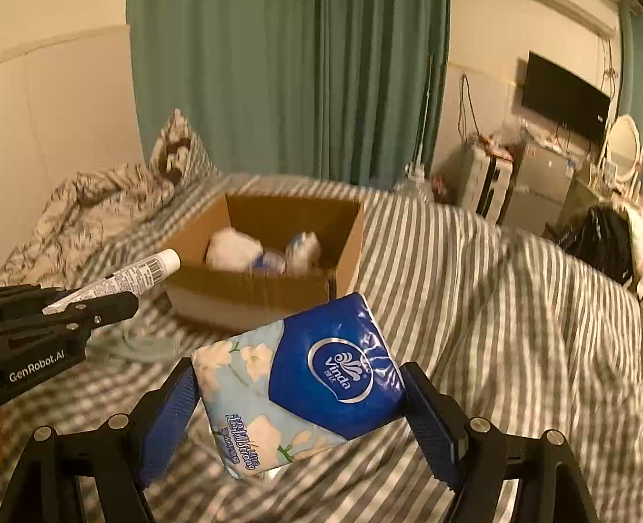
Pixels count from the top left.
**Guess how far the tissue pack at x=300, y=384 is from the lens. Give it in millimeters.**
91 millimetres

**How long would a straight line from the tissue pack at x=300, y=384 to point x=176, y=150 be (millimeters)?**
624 millimetres

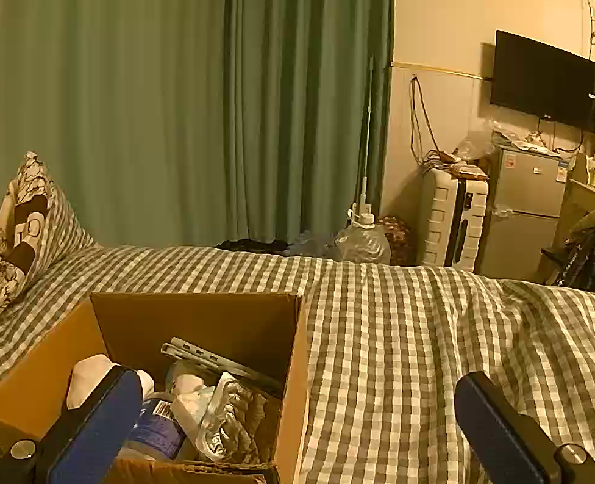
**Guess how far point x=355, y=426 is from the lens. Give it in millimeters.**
314 millimetres

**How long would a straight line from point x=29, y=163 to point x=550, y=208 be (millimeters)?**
1979 millimetres

